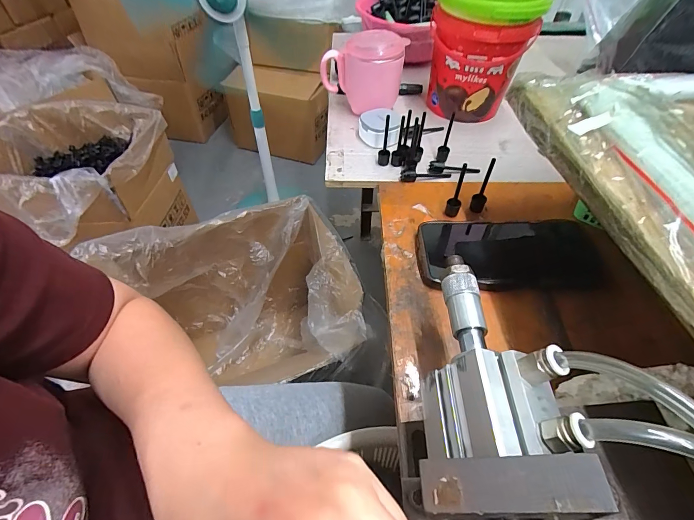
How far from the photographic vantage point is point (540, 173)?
1.485 ft

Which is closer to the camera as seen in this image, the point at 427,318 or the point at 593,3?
the point at 427,318

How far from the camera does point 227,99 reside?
62.85 inches

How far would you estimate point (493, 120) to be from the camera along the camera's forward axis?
510mm

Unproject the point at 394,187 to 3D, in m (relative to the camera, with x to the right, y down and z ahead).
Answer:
(0.056, -0.086, 0.419)

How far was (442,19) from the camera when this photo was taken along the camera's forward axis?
44.4 cm

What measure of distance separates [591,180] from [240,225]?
0.675 m

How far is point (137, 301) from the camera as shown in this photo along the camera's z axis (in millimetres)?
281

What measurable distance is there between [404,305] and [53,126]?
4.452 ft

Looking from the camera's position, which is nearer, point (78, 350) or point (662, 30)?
point (78, 350)

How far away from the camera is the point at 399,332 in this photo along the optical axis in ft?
0.973

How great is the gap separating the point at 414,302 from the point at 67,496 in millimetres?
259

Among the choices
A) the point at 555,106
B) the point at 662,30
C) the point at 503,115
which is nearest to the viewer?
the point at 555,106

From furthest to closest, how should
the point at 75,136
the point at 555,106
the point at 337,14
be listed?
the point at 337,14 → the point at 75,136 → the point at 555,106

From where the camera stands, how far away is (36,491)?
0.180 metres

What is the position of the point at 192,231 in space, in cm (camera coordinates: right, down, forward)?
(-31.4, -5.7, 71.8)

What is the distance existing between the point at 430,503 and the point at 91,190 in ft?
3.290

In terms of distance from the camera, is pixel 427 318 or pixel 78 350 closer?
pixel 78 350

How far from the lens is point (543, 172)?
0.453 meters

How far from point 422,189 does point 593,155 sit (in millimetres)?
199

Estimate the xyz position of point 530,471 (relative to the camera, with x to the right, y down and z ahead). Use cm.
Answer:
(7.4, 8.5, 14.3)

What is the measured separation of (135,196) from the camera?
1078 millimetres

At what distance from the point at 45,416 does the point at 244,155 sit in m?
1.641
